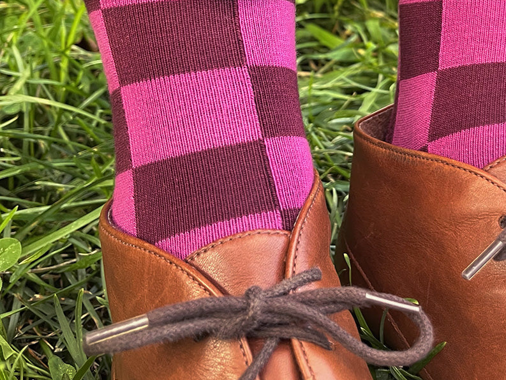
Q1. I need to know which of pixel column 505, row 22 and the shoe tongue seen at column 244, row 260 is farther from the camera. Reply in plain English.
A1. Pixel column 505, row 22 is the farther one.

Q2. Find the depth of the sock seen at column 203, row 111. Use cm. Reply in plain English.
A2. About 54.8 cm from the camera.

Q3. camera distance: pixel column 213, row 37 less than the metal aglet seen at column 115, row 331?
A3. No.

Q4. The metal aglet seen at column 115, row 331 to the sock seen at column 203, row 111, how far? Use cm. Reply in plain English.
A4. About 12.3 cm.

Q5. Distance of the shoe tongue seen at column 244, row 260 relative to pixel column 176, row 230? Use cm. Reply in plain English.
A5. Approximately 4.2 cm.

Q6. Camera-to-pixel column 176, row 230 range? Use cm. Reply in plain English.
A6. Pixel column 176, row 230 sits about 53.4 cm away.

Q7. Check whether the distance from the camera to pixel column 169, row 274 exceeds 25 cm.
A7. Yes.

